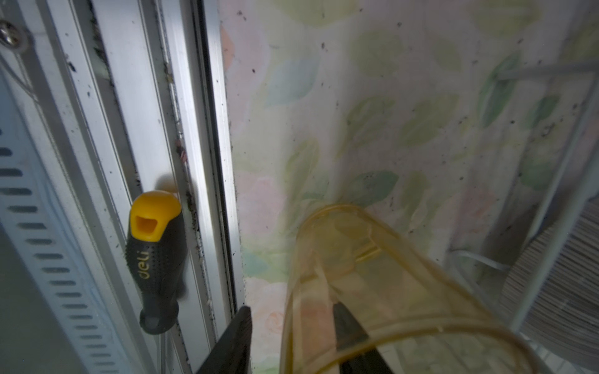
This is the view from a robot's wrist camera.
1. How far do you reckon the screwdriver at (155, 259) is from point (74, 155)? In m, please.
0.072
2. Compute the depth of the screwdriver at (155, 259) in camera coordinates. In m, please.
0.115
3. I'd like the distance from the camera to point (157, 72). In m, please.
0.108
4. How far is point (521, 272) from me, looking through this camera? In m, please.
0.126
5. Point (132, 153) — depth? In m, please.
0.121
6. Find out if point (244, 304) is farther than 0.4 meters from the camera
no
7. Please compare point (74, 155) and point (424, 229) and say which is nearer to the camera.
point (74, 155)
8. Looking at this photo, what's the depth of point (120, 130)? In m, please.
0.117
